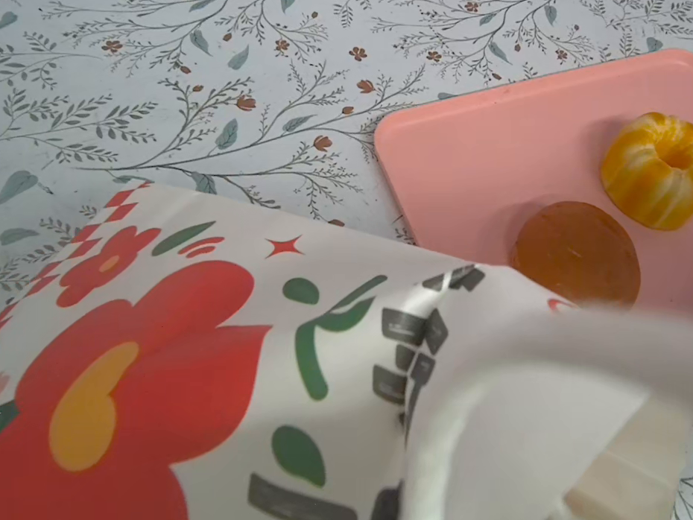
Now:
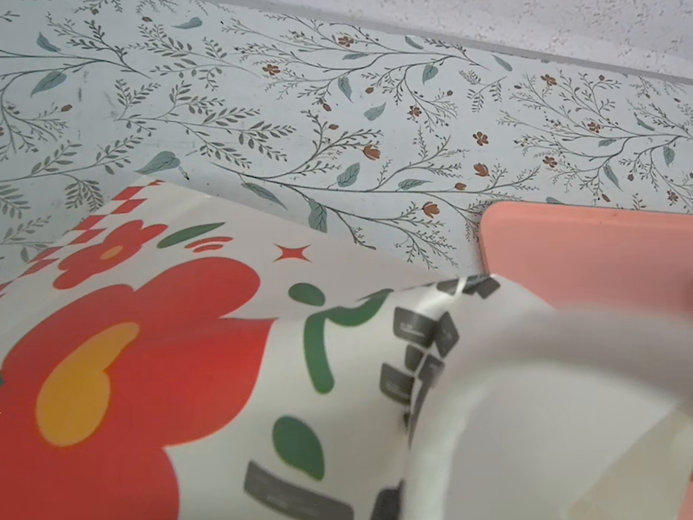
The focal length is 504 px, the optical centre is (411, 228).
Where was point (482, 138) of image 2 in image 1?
[359, 52]
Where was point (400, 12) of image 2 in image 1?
out of view
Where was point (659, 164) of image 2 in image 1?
[543, 25]
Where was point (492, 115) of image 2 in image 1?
[364, 25]
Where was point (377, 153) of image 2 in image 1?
[252, 103]
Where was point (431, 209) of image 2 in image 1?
[322, 143]
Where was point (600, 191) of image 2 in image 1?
[490, 70]
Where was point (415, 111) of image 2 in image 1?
[282, 45]
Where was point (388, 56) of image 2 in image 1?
out of view
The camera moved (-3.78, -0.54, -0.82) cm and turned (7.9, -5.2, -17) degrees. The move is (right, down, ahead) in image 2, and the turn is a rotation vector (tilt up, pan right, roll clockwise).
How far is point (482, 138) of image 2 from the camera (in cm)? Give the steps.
Same point in image 1: (359, 52)
Lens distortion: small, but non-square pixels can throw off triangulation
Estimated depth ~ 50.2 cm
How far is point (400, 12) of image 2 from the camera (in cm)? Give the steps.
Same point in image 1: out of view, so can't triangulate
Estimated depth ~ 59.1 cm
